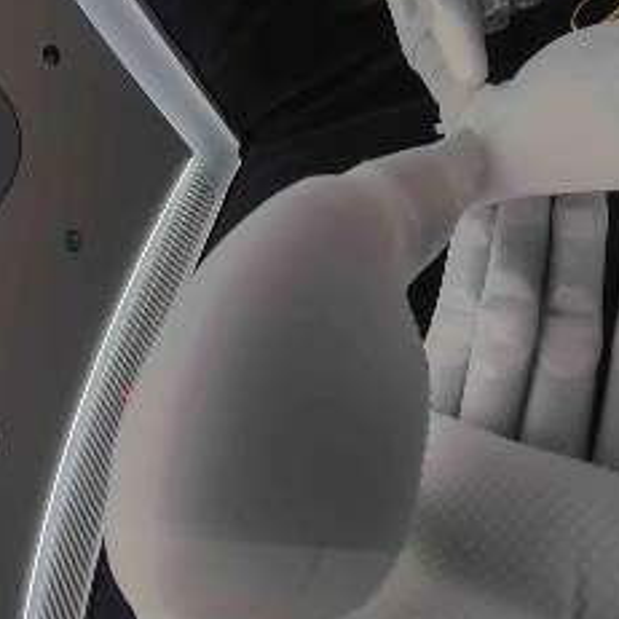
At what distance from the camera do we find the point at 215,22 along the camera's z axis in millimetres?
1240

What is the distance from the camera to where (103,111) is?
1.191m

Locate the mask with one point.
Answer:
(601, 105)

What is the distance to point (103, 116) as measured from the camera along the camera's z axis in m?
1.195

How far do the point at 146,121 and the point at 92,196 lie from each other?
0.336 meters

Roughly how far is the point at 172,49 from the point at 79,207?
2.264 feet

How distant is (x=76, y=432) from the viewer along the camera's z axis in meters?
1.183

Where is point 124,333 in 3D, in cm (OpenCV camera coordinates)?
(-69.6, 8.7, 131.0)

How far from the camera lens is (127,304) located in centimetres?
131.2

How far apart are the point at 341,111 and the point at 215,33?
0.587m

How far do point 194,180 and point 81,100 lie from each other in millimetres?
550

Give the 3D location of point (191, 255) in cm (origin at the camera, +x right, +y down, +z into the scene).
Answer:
(-50.6, -17.2, 153.2)

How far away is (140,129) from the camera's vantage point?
1322 mm

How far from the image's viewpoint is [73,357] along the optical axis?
1177mm

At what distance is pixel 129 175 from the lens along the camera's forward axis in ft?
4.283
